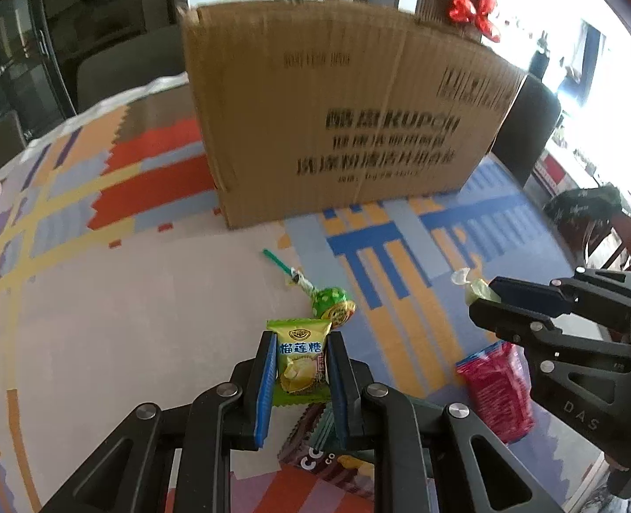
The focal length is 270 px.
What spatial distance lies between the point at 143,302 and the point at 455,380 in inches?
8.83

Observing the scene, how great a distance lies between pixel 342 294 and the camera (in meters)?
0.154

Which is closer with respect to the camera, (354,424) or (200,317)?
(354,424)

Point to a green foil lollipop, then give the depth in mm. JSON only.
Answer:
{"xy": [333, 302], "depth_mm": 150}

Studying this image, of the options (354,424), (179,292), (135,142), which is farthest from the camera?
(135,142)

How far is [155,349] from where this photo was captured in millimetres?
145

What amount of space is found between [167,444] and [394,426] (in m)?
0.067

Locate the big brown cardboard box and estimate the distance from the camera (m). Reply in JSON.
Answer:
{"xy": [340, 117], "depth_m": 0.138}

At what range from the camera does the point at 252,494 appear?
4.14 inches

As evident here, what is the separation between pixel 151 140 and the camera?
0.879 ft

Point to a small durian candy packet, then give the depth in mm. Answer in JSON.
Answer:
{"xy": [300, 359], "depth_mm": 113}

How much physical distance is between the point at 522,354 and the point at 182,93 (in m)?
0.553

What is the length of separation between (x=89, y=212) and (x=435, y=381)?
34.0 centimetres

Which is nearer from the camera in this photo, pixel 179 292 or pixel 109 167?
pixel 179 292

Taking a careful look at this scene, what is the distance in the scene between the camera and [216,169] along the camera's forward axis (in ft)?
0.473

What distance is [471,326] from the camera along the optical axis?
172 mm

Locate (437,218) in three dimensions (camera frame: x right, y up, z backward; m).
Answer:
(0.111, 0.035, -0.226)

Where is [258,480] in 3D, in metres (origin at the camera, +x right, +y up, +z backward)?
(-0.030, -0.126, -0.111)

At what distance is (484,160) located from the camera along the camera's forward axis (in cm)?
29.8

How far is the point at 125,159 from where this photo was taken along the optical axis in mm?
247

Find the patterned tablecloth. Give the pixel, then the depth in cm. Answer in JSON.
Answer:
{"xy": [129, 289], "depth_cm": 16.6}
